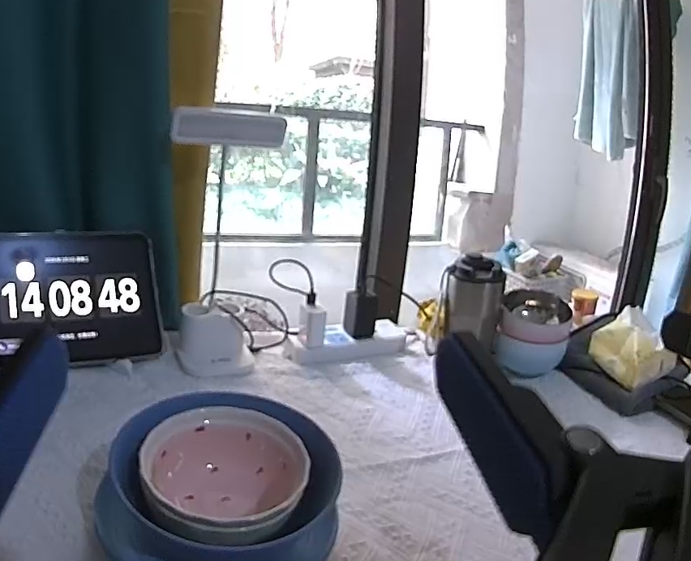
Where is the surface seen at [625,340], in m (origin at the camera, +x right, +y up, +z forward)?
(0.419, -0.103, 0.652)

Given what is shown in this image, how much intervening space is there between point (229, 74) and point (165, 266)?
1671mm

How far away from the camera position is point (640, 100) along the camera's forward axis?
45.32 inches

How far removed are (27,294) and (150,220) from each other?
0.200 m

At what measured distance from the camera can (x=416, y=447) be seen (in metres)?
0.546

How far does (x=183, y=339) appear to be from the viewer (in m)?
0.665

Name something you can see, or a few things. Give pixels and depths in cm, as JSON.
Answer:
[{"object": "counter", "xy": [412, 528], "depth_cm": 41.8}, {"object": "dark blue bowl", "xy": [225, 498], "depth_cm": 35.9}]

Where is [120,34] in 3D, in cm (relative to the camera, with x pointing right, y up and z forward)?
(-27.7, 30.8, 52.3)

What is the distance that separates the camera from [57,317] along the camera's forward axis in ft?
1.832

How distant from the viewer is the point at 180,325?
26.13 inches

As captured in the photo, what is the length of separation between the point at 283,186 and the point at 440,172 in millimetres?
878

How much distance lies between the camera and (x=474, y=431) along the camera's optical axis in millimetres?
105

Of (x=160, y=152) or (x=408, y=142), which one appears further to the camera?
(x=408, y=142)

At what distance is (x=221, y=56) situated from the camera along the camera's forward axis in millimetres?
602

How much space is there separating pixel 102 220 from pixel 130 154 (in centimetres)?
10.5

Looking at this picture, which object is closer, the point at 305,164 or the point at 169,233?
the point at 169,233

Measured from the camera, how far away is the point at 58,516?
0.342 m

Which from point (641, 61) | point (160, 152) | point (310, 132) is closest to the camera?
point (160, 152)
